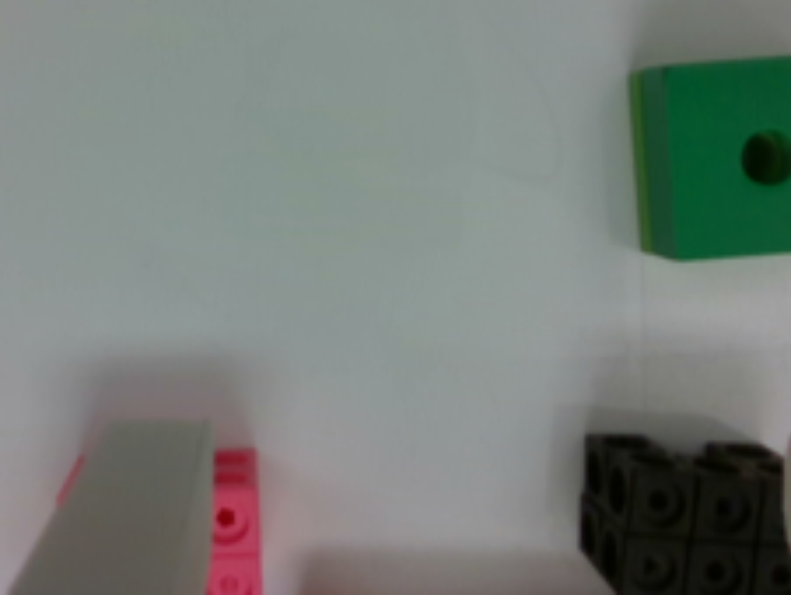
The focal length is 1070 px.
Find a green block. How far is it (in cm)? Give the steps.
Pixel: (726, 131)
Edges: (724, 65), (738, 253)
Apparent size = √((738 - 724)² + (253 - 65)²) = 189 px
Actual size ≈ 5.6 cm
Depth = focal length · actual size / apparent size = 1070 · 5.6 / 189 = 31.7 cm
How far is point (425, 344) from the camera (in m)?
0.352
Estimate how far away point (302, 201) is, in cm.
34.9
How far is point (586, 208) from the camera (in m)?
0.350
